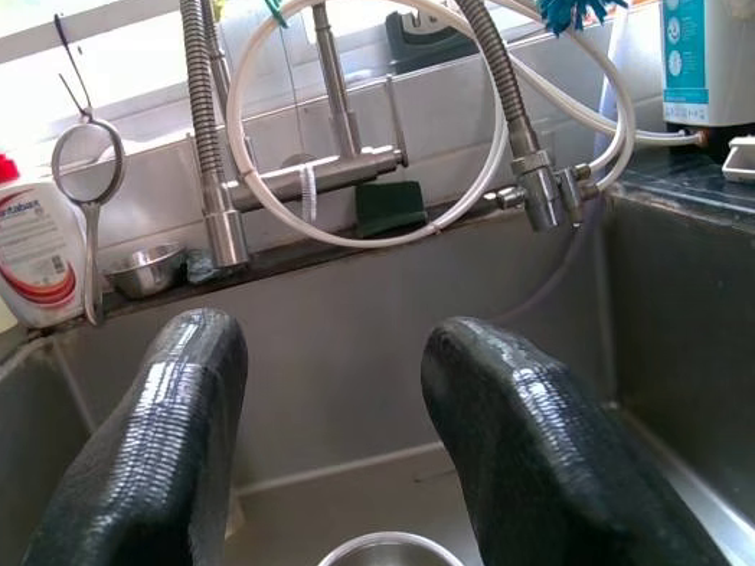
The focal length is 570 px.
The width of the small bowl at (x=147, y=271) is seven centimetres.
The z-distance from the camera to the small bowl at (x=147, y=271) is fifty-one centimetres.
